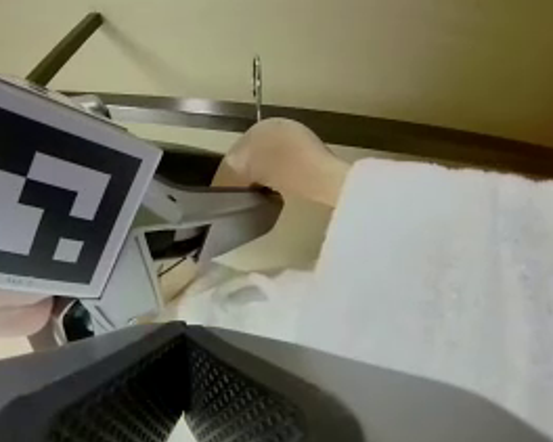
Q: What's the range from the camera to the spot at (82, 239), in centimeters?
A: 9.5 centimeters.
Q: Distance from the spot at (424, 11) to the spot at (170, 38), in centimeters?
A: 33.1 centimeters.
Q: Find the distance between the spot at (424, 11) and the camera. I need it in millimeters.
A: 327 millimeters.
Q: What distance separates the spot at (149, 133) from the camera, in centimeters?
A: 54.7 centimeters.
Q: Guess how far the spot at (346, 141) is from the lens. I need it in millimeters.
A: 252 millimeters.
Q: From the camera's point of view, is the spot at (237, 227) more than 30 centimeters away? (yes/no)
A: No.
